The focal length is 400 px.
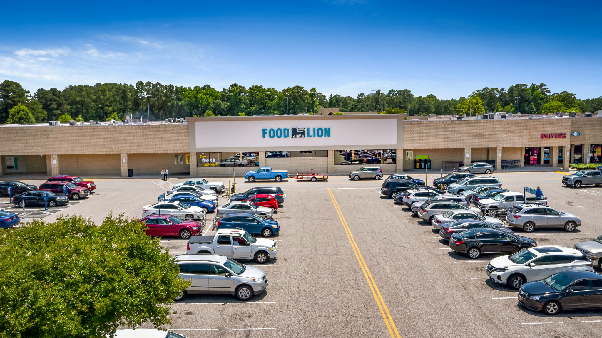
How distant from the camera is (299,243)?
2103cm

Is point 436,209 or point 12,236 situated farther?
point 436,209

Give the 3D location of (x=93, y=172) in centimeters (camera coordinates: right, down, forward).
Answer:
(-2627, 41, 5122)

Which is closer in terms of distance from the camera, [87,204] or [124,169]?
[87,204]

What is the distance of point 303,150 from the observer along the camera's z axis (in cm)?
5025

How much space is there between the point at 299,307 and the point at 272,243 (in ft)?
17.1

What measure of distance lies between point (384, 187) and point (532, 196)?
10.7 m

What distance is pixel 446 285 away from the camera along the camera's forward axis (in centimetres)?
1548

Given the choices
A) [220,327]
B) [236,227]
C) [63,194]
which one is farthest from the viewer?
[63,194]

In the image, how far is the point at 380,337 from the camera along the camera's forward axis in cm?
1162

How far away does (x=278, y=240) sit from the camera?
2178cm

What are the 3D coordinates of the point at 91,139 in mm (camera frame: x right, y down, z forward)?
(-25201, -3542, 48781)

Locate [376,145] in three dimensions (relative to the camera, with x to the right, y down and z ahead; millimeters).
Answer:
(9351, -2965, 50406)

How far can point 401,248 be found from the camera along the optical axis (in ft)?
65.8

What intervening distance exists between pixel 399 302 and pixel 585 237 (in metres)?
14.4

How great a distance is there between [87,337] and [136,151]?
1738 inches

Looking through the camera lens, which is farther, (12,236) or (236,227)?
(236,227)

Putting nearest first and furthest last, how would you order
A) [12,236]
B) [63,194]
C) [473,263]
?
[12,236], [473,263], [63,194]

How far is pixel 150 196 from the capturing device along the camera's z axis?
3591 cm

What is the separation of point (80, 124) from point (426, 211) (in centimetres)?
4725

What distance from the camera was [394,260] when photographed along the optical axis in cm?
1830

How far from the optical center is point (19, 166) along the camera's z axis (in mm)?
51594

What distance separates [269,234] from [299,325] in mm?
9967
